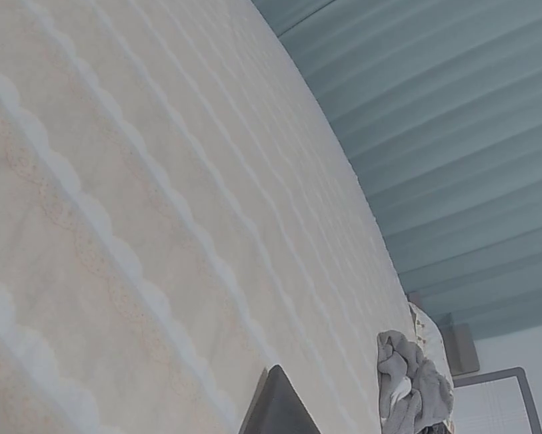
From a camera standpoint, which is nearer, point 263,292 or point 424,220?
point 263,292

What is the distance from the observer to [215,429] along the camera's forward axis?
18.3cm

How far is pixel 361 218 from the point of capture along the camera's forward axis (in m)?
1.040

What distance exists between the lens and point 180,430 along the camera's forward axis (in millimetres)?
158

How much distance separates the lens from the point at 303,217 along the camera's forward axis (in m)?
0.502

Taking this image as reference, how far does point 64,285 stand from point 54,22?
204 millimetres

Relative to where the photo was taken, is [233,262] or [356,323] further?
[356,323]

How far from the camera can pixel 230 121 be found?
16.02 inches

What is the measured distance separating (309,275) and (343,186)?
554mm

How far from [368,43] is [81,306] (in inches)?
65.06

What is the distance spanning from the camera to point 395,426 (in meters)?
0.532

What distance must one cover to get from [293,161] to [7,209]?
0.475m

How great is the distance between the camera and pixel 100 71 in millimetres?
235

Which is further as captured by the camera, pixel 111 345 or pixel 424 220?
pixel 424 220

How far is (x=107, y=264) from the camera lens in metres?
0.162

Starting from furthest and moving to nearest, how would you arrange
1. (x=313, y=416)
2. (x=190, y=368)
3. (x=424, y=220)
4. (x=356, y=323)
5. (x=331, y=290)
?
(x=424, y=220) > (x=356, y=323) > (x=331, y=290) > (x=313, y=416) > (x=190, y=368)

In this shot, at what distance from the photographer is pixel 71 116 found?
0.615ft

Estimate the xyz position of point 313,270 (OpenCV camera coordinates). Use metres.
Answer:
(0.053, 0.064, 0.451)

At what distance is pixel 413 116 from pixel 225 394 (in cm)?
160.9

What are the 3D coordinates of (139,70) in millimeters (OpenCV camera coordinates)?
(-101, -129, 284)

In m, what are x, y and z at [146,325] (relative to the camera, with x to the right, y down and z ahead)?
(-0.064, 0.056, 0.169)

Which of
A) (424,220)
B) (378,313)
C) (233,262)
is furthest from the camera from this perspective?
(424,220)

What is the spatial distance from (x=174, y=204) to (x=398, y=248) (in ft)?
5.585
